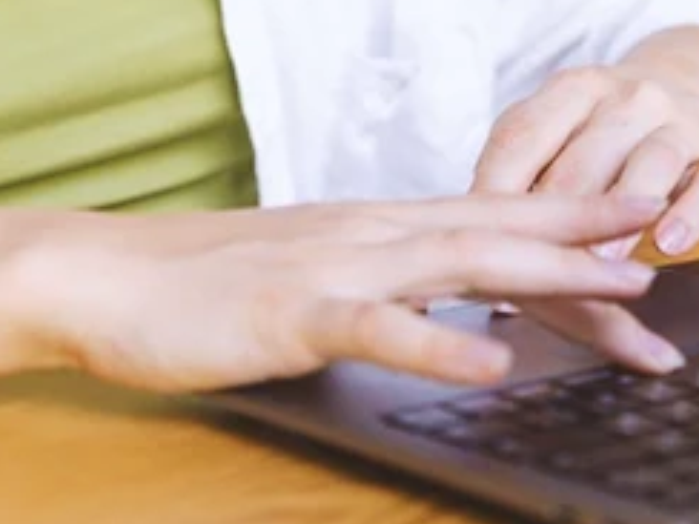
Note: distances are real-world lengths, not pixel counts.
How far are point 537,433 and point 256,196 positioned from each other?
0.49 metres

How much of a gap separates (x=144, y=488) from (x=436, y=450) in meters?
0.06

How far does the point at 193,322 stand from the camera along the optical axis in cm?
53

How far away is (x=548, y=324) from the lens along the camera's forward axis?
57 cm

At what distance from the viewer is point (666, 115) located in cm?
79

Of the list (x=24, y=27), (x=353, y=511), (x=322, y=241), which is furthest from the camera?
(x=24, y=27)

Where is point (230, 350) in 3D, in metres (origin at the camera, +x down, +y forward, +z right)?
(0.02, 0.53, -0.03)

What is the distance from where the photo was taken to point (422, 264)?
1.78 feet

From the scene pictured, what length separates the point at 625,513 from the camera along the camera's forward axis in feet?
1.33

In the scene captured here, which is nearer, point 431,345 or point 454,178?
point 431,345

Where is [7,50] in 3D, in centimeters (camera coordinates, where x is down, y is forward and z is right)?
(-8, 86, -13)

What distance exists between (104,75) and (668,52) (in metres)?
0.23

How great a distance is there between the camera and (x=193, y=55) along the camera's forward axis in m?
0.91

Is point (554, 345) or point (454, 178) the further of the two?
point (454, 178)

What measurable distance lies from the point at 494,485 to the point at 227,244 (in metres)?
0.13

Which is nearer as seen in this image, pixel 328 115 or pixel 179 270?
pixel 179 270

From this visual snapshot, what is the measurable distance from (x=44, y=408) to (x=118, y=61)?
1.13 feet

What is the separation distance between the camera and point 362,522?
463 millimetres

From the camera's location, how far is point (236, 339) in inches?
20.8

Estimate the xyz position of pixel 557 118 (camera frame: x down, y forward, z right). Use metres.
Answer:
(-0.05, 0.75, 0.07)

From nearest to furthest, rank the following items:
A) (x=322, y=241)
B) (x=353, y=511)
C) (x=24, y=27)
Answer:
1. (x=353, y=511)
2. (x=322, y=241)
3. (x=24, y=27)

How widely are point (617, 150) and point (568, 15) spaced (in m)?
0.32

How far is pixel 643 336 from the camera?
0.54 meters
